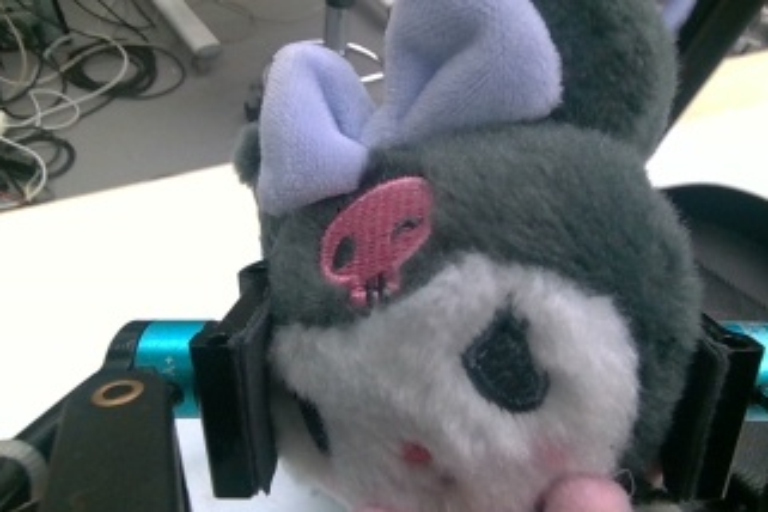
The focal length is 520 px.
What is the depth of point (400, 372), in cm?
7.4
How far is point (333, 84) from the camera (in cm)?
8.5
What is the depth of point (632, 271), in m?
0.072
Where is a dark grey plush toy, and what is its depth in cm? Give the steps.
Location: (486, 283)
Opposite edges: (274, 293), (698, 282)
Apparent size = sqrt((698 - 274)^2 + (293 - 282)^2) = 424 px
Actual size ≈ 6.4 cm
Depth = focal length * actual size / apparent size = 520 * 6.4 / 424 = 7.8 cm
